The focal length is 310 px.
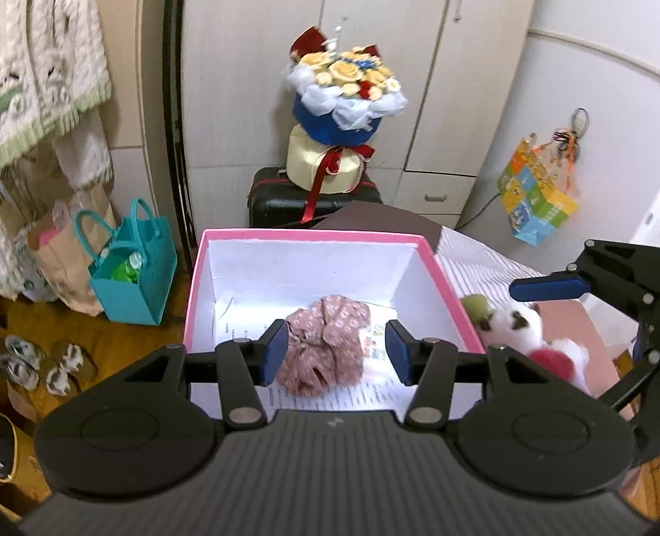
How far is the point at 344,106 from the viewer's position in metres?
0.538

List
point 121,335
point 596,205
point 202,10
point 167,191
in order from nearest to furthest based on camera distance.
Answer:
point 202,10
point 596,205
point 121,335
point 167,191

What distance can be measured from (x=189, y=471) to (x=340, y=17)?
874 mm

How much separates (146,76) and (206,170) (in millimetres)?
384

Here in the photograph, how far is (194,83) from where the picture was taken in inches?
25.87

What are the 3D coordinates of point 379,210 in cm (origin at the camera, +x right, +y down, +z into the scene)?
(8.3, -7.9, 54.8)

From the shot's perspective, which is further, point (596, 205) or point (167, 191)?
point (167, 191)

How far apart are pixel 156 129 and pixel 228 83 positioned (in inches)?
14.79

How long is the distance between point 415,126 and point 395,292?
74.7 centimetres

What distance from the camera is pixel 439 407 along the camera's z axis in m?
0.061

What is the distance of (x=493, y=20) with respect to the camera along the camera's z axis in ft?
2.152

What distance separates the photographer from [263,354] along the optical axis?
108mm

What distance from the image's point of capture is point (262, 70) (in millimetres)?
685

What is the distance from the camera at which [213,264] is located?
0.880 feet

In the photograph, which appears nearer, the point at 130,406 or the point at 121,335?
the point at 130,406

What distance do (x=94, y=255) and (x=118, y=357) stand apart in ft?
1.262

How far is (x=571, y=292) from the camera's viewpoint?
0.506ft

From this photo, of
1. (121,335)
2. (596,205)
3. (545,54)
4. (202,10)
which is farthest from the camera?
(121,335)

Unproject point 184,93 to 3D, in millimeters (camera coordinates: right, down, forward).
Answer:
(-394, -428, 666)

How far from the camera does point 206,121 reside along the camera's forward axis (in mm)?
738

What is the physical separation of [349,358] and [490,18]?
3.389ft

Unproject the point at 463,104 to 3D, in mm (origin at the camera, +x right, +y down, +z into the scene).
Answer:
(432, -496, 867)

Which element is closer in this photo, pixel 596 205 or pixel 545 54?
pixel 596 205
